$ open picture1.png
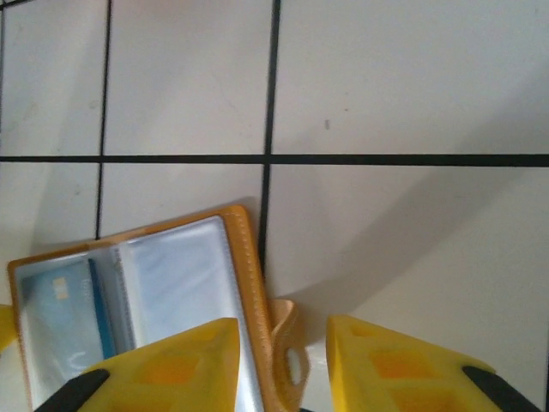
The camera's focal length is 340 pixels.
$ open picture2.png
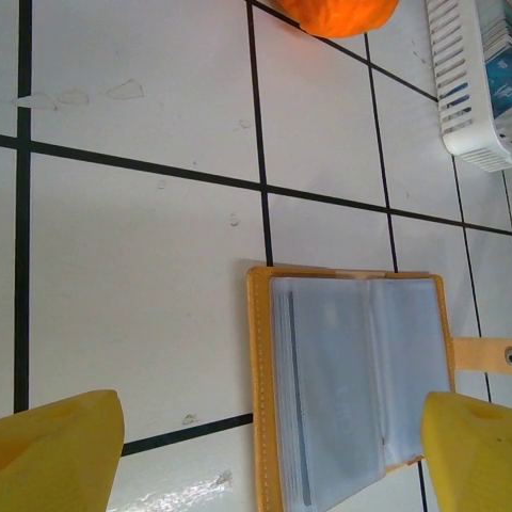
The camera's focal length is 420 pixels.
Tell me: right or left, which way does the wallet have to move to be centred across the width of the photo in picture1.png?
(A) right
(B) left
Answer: (A)
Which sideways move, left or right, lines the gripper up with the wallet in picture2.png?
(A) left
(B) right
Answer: (B)
